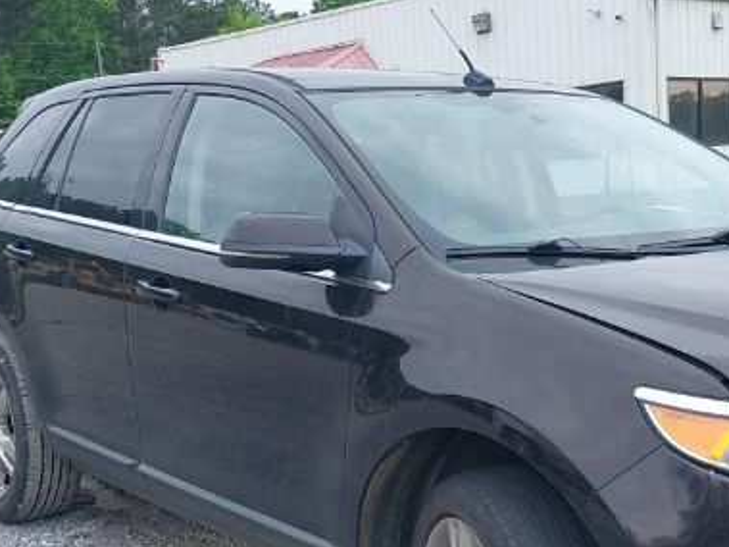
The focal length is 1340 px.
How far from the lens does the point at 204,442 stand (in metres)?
4.21

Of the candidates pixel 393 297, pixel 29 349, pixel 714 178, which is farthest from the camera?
pixel 29 349

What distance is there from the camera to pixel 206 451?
421 cm

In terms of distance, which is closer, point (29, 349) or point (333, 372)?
point (333, 372)

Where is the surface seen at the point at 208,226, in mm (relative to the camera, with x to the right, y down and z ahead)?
(-496, -147, 4355)

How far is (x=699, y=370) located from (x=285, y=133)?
1.81 meters

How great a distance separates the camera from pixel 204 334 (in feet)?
13.7

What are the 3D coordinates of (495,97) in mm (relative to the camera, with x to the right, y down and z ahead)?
(439, -585, 4522)

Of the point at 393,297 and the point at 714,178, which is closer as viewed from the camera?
the point at 393,297

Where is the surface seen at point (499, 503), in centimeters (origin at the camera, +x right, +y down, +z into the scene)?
(31, 54, 309)

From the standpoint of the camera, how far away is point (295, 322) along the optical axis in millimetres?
3778

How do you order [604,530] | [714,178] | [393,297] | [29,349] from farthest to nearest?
[29,349], [714,178], [393,297], [604,530]

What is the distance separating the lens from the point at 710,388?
8.87ft

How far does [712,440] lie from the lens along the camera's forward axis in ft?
8.77

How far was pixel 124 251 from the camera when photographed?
15.3 ft

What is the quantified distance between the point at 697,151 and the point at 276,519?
194cm

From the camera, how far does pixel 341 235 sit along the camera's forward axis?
3.69 meters

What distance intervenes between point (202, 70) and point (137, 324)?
947 millimetres

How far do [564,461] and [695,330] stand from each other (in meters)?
0.40

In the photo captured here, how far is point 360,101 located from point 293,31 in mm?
27533

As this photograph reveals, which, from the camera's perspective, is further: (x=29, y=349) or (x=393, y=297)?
(x=29, y=349)

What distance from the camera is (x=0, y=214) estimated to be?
5.68m

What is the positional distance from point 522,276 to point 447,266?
0.21 metres
